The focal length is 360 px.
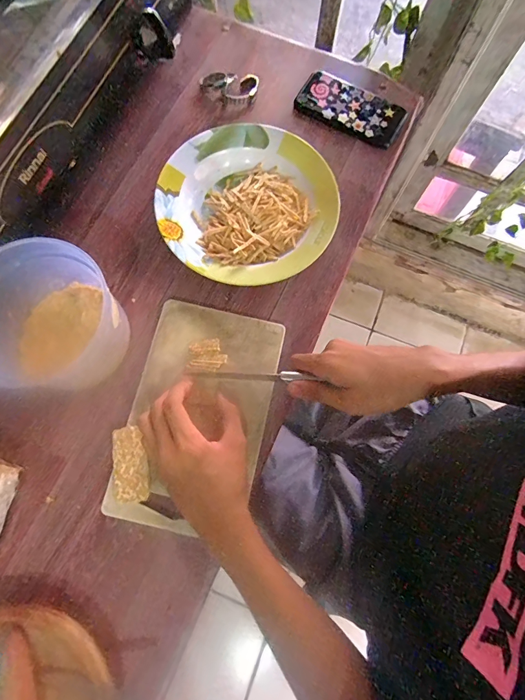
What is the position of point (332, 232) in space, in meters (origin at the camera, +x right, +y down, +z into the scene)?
(0.086, -0.145, 0.447)

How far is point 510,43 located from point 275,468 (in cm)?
83.1

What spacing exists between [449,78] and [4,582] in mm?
920

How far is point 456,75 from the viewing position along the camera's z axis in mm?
600

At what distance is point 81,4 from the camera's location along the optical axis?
1.156 ft

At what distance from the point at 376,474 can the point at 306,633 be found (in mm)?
188

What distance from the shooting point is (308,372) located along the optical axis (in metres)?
0.393

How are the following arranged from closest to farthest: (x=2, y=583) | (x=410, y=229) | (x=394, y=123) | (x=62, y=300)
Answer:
(x=2, y=583) → (x=62, y=300) → (x=394, y=123) → (x=410, y=229)

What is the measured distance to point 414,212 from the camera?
40.11 inches

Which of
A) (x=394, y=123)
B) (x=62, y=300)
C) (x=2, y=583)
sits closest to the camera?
(x=2, y=583)

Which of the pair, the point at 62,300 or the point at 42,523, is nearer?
the point at 42,523

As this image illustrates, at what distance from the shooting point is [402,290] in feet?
4.040

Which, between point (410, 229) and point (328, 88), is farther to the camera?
point (410, 229)

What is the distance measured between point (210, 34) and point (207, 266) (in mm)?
392

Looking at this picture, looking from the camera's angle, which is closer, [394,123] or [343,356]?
[343,356]

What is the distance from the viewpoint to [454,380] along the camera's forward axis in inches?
13.57

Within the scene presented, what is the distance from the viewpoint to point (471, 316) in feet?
4.048

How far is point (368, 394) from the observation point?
35.9cm

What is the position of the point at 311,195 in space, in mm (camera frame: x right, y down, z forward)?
(64, -198, 466)

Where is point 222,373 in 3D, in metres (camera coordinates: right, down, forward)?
(-0.046, 0.027, 0.413)

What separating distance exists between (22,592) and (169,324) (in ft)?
0.979

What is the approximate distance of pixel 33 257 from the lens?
355 mm

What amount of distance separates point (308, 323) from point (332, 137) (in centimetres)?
27.7
